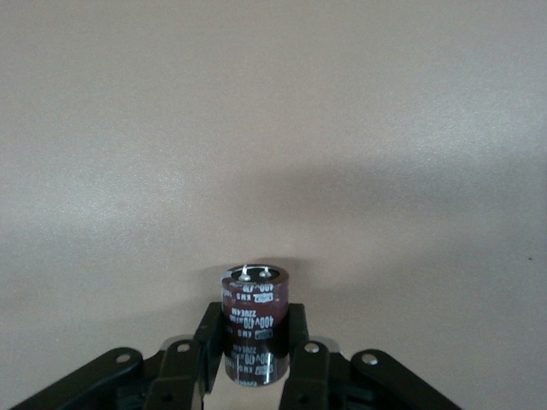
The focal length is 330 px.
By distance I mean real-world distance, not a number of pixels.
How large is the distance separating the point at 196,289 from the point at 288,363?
6.5cm

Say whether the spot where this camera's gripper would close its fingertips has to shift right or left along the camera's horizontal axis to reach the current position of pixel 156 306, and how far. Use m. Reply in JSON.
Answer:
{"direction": "left", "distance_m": 0.055}

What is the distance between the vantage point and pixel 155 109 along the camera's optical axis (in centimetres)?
17.6

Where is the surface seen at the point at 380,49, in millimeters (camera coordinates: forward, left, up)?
(176, -56, 85)

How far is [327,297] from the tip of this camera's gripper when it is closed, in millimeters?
45

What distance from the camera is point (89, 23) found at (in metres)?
0.174

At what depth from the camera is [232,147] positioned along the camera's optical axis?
0.584 ft

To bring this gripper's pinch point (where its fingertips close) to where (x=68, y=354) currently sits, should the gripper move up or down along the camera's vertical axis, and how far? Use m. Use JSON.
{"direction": "down", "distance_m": 0.019}

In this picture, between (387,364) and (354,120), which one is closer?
(387,364)

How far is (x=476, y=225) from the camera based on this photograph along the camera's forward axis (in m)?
0.181

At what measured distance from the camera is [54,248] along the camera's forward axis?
0.589ft

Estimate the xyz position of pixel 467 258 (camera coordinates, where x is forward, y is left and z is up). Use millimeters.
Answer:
(182, -106, -28)

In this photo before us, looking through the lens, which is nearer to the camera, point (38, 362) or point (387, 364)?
point (387, 364)

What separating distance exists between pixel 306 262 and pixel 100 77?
0.488ft

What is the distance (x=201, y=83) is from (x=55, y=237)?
115mm

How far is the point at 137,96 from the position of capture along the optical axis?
176 mm

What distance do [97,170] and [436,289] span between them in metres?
0.197

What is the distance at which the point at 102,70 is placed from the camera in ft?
0.574

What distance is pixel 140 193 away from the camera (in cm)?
17.9

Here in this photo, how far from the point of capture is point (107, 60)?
175 millimetres

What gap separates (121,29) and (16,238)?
127mm

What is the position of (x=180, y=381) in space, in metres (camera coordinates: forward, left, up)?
(0.092, 0.027, -0.048)

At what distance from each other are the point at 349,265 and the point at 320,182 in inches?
1.90

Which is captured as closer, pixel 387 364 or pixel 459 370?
pixel 387 364

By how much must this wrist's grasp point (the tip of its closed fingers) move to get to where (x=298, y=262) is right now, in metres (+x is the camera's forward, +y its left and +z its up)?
(0.017, -0.023, 0.033)
